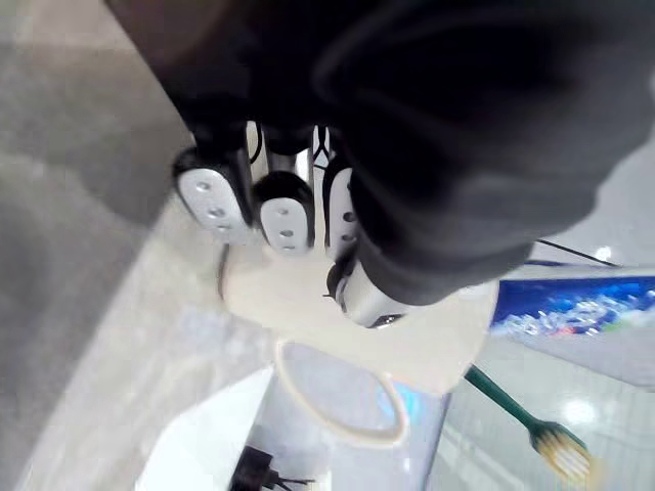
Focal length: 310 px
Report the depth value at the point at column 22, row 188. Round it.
11cm.
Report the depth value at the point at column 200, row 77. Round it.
7cm.
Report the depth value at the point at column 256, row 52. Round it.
6cm.
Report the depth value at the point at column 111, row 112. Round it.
13cm.
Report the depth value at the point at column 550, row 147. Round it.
5cm.
